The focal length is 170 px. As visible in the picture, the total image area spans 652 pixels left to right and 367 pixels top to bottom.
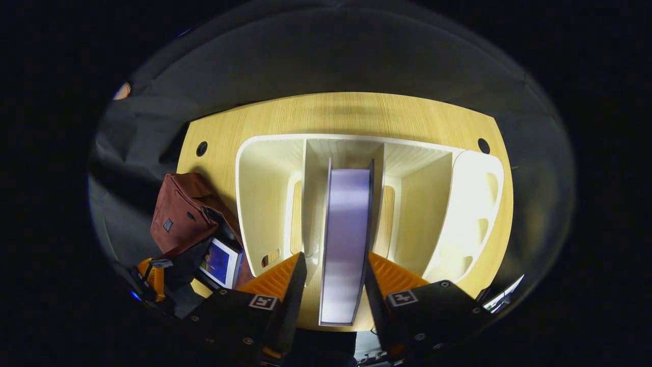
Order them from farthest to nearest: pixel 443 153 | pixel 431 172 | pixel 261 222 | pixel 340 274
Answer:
pixel 261 222, pixel 431 172, pixel 443 153, pixel 340 274

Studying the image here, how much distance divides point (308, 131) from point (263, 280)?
0.348 meters

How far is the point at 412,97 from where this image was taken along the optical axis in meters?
0.339

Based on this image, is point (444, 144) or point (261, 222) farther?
point (444, 144)

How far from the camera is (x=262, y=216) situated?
240 mm

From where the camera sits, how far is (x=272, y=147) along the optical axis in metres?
0.185

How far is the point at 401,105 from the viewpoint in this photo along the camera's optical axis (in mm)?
341

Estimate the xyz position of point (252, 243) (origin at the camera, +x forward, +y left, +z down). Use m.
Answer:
(0.208, 0.108, 0.092)

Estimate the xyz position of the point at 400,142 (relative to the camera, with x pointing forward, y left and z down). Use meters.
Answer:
(0.147, -0.072, -0.050)

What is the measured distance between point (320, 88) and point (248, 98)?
18.8 centimetres

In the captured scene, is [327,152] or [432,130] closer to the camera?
[327,152]

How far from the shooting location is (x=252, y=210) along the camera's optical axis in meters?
0.212

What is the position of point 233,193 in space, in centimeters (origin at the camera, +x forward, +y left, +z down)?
(36.6, 23.5, 1.7)

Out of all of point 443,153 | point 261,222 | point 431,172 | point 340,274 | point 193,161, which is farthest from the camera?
point 193,161

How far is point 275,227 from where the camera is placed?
11.61 inches

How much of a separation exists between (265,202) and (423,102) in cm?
46.6

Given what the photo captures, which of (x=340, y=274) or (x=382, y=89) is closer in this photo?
(x=340, y=274)

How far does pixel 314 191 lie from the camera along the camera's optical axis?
0.218m

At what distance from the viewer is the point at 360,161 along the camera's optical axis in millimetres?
217

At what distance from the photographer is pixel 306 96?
37.4cm

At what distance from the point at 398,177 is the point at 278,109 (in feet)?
1.136

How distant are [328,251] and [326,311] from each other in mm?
63

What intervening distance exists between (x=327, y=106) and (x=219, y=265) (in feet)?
1.725
